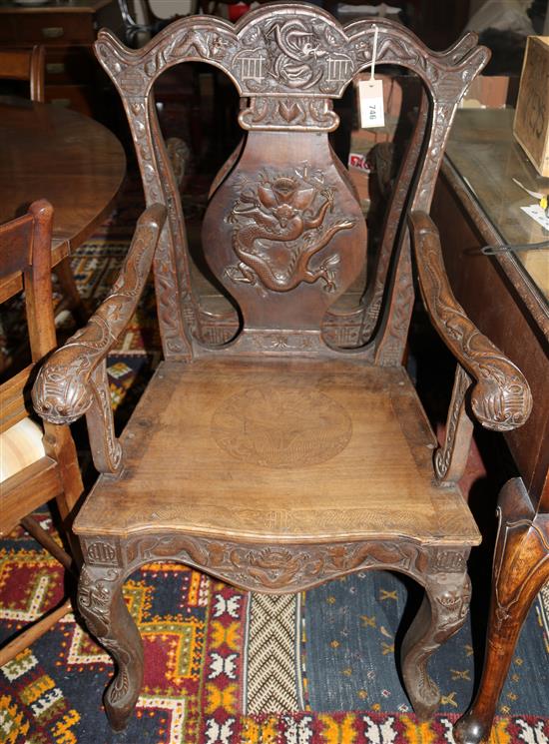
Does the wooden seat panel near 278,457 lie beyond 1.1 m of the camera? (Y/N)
Y
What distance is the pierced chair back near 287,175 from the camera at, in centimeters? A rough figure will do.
173 cm
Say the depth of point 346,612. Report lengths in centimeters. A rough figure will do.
200 cm
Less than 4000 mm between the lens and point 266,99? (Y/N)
Y
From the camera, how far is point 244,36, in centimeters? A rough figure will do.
164 cm
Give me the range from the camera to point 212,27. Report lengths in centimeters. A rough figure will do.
164 cm
